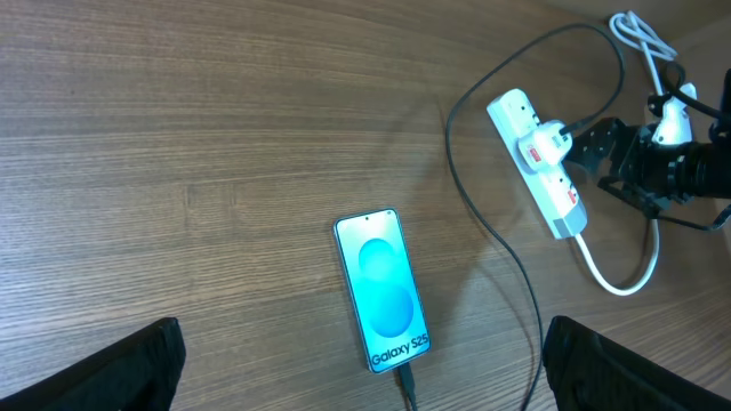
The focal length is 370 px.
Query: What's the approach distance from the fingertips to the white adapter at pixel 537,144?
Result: 357 millimetres
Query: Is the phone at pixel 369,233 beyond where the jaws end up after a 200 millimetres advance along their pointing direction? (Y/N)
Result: Y
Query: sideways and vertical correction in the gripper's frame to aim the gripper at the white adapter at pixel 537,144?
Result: right by 204 millimetres, down by 54 millimetres
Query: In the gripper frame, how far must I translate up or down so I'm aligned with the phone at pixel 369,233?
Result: down by 110 millimetres
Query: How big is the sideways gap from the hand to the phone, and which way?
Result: right by 3 millimetres
